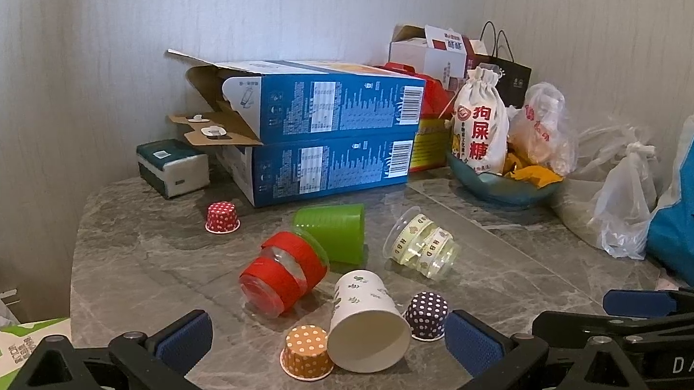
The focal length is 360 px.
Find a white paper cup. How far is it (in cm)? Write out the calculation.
Location: (369, 336)
Endpoints: (332, 317), (410, 328)
Size in pixels = √((410 − 332)² + (328 − 317)²) = 79 px
Real size ≈ 6.4 cm
Distance from the camera = focal length × real size ÷ size in pixels = 360 × 6.4 ÷ 79 = 29.2 cm
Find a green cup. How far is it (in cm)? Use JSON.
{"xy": [337, 226], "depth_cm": 40.4}
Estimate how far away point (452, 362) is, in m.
0.312
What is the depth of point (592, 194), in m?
0.536
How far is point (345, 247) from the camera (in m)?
0.406
